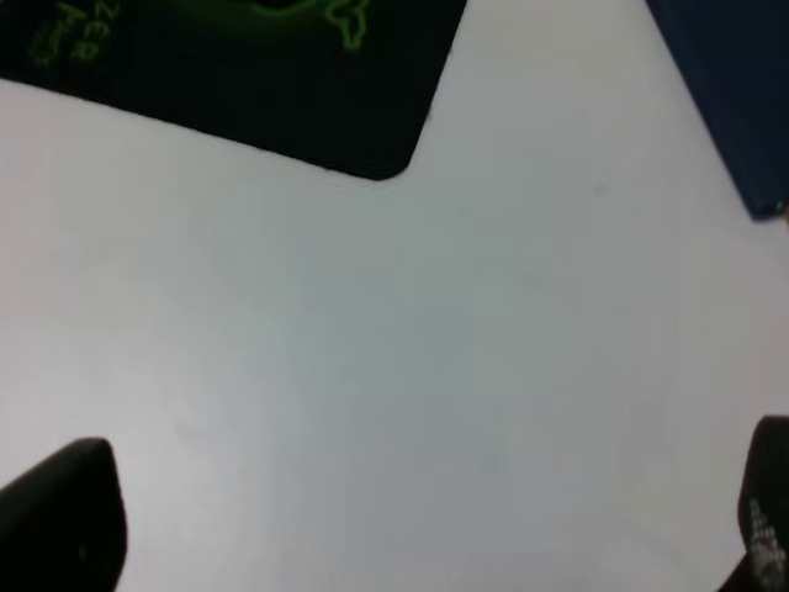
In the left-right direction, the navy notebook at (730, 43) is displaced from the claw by one hundred sixty-six millimetres to the right.
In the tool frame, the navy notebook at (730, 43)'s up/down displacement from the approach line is forty-five millimetres up.
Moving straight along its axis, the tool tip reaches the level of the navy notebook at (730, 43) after three hundred three millimetres.
